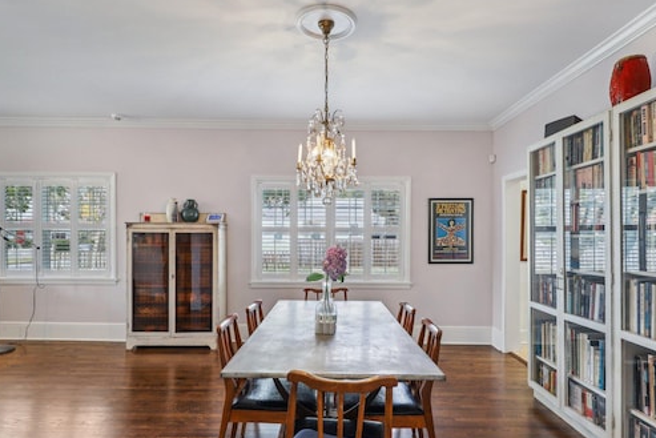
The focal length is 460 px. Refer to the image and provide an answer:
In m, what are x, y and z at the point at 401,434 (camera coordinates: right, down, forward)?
(0.48, 1.42, 3.02)

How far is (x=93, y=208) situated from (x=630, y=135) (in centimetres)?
534

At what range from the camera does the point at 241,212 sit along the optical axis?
5497mm

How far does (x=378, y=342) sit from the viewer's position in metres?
2.63

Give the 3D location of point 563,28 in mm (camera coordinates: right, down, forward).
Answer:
(1507, -1216, 2988)

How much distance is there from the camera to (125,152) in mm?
5490

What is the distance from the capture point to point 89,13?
9.19 ft

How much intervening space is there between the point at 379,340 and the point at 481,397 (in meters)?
1.57

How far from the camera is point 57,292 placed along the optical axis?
5.43 m

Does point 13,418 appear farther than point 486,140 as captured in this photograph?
No

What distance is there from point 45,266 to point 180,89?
9.52 ft

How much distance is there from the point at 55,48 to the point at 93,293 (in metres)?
3.08

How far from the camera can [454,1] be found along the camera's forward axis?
2.62 m

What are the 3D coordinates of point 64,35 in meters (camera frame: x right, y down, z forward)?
(-1.76, -1.23, 3.11)

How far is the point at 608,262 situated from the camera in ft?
8.86

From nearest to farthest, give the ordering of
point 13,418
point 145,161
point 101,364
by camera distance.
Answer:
1. point 13,418
2. point 101,364
3. point 145,161

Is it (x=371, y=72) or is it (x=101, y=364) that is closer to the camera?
(x=371, y=72)

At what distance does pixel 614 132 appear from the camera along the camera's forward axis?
2.68 meters

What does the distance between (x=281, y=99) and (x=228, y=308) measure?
8.30 feet

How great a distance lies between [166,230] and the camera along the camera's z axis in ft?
16.7

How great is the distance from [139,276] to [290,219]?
71.4 inches

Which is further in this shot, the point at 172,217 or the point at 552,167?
the point at 172,217

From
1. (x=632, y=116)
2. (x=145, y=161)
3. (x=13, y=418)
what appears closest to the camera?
(x=632, y=116)
